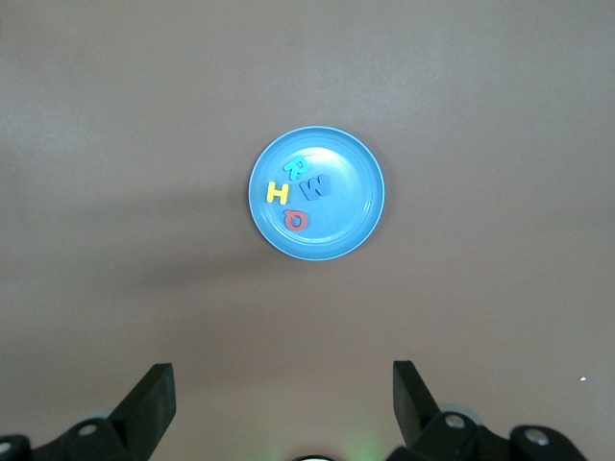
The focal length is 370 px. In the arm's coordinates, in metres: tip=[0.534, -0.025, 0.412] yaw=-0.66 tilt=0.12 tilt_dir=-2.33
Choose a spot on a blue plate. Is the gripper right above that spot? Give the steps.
Blue plate: at (317, 182)
Going straight down, the gripper lands at: (302, 208)
Gap right in the picture: about 0.023 m
Gap up in the picture: about 0.038 m
Picture right, in the arm's axes = (cos(yaw), sin(yaw)) = (cos(-0.66), sin(-0.66)) = (0.790, -0.613)
Picture up, in the arm's axes = (-sin(yaw), cos(yaw)) = (0.613, 0.790)
Move = gap right * picture right + gap up * picture up = 0.023 * (0.790, -0.613) + 0.038 * (0.613, 0.790) = (0.041, 0.016) m
New position = tip + move = (0.534, -0.025) + (0.041, 0.016) = (0.575, -0.009) m
Distance to move = sqrt(0.041^2 + 0.016^2) = 0.044 m
Lined up (within 0.02 m)? 0.044 >= 0.02, so no
